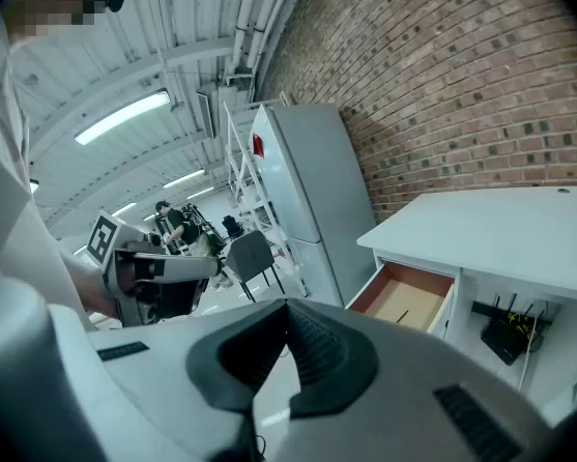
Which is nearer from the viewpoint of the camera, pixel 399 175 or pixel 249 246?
pixel 399 175

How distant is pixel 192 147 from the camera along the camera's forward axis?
3198 millimetres

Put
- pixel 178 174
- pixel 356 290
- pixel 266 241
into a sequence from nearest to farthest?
1. pixel 356 290
2. pixel 266 241
3. pixel 178 174

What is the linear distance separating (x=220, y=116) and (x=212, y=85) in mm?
652

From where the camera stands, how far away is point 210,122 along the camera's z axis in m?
2.291

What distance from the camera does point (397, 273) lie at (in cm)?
56.7

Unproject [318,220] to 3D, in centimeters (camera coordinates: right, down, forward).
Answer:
(17.7, -6.3, 91.3)

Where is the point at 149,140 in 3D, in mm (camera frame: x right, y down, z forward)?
(-2759, -1760, 2198)

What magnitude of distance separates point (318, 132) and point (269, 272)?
6.335 feet

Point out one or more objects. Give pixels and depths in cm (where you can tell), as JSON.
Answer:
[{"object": "drawer", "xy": [406, 300], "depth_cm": 49.8}, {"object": "black router", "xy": [508, 336]}]

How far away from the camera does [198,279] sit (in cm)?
17.5

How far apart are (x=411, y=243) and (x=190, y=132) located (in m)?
3.948

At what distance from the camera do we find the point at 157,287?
16.0cm

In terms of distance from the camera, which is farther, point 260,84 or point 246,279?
point 260,84

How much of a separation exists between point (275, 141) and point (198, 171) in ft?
13.140

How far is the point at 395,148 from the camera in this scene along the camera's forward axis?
2.571 ft

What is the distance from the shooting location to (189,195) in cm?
396.2

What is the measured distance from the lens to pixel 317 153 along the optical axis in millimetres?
880
